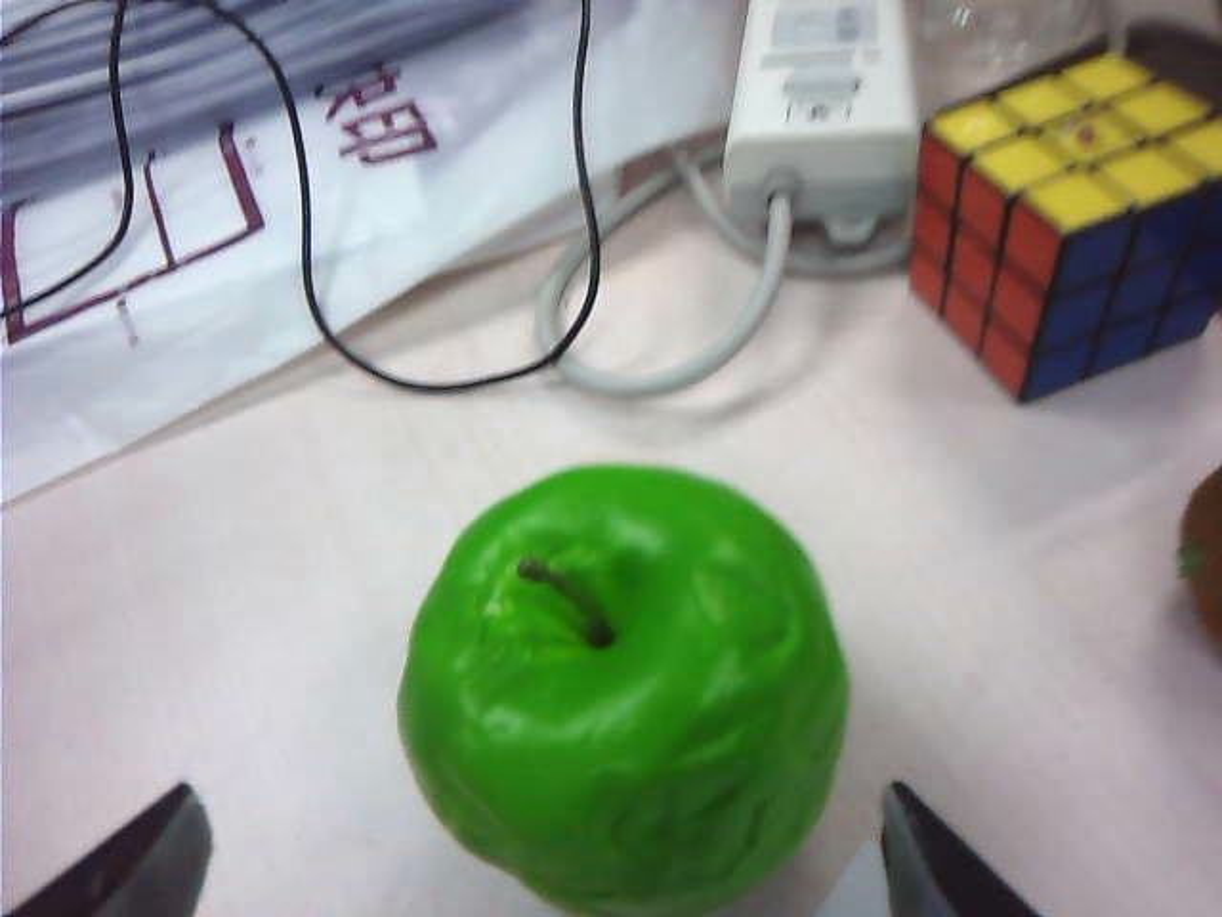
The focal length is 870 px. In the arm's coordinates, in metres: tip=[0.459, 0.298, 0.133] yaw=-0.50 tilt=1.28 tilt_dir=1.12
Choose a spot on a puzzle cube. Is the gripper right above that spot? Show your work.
Puzzle cube: pixel (1066, 218)
Where the gripper would land: (607, 905)
Gap right in the picture: about 0.100 m
Gap up in the picture: about 0.132 m
Picture right, in the arm's axes = (cos(yaw), sin(yaw)) = (cos(-0.50), sin(-0.50)) = (0.878, -0.479)
Picture up, in the arm's axes = (-sin(yaw), cos(yaw)) = (0.479, 0.878)
Move = gap right * picture right + gap up * picture up = 0.100 * (0.878, -0.479) + 0.132 * (0.479, 0.878) = (0.151, 0.068) m
New position = tip + move = (0.459, 0.298) + (0.151, 0.068) = (0.610, 0.366) m
Length of the move = sqrt(0.151^2 + 0.068^2) = 0.166 m
Lined up (within 0.02 m)? 0.166 >= 0.02, so no
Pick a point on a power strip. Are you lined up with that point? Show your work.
Power strip: pixel (825, 123)
Where the gripper would land: (607, 905)
Gap right in the picture: about 0.058 m
Gap up in the picture: about 0.206 m
Picture right, in the arm's axes = (cos(yaw), sin(yaw)) = (cos(-0.50), sin(-0.50)) = (0.878, -0.479)
Picture up, in the arm's axes = (-sin(yaw), cos(yaw)) = (0.479, 0.878)
Move = gap right * picture right + gap up * picture up = 0.058 * (0.878, -0.479) + 0.206 * (0.479, 0.878) = (0.150, 0.153) m
New position = tip + move = (0.459, 0.298) + (0.150, 0.153) = (0.609, 0.451) m
Length of the move = sqrt(0.150^2 + 0.153^2) = 0.214 m
Lined up (within 0.02 m)? 0.214 >= 0.02, so no
